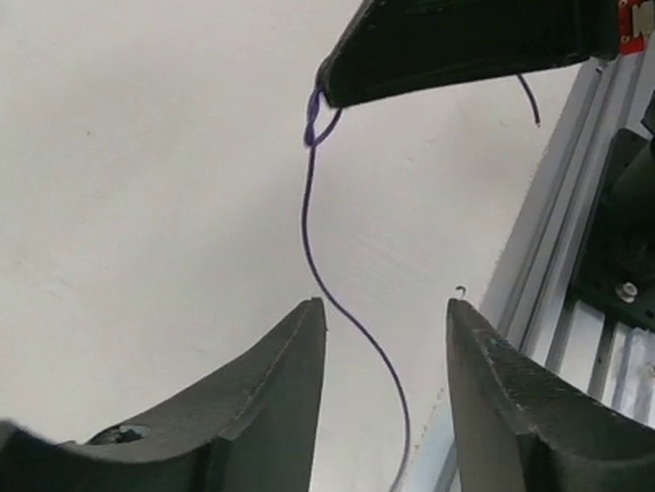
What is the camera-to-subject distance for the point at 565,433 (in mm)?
72

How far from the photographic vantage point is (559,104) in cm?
52.9

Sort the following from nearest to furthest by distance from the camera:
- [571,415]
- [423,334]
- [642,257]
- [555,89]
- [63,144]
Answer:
[571,415] < [423,334] < [63,144] < [642,257] < [555,89]

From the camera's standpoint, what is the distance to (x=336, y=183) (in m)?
0.42

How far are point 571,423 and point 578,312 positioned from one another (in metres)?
0.35

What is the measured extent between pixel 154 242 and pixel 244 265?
5.0 cm

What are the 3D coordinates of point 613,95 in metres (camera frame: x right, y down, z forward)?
(0.262, -0.138, 0.556)

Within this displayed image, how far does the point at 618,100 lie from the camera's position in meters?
0.55

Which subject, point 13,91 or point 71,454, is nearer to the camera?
point 71,454

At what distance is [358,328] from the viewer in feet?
1.16

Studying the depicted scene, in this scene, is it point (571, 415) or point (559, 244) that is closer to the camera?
point (571, 415)

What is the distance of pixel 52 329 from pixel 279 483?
25.2 cm

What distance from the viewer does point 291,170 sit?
1.357ft

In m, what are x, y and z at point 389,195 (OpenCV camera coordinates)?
(0.042, -0.033, 0.420)

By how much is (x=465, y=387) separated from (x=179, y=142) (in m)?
0.33

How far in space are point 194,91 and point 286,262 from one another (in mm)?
148

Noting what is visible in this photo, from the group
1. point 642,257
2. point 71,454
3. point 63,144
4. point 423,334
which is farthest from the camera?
point 642,257

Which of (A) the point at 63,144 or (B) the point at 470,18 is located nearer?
(B) the point at 470,18

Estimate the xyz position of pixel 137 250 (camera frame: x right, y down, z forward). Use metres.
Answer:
(-0.101, 0.003, 0.353)

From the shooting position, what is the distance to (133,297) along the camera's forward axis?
0.34 m

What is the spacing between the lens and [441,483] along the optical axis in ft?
1.02

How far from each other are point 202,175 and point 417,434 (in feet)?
0.65

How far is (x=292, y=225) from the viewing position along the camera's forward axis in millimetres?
387
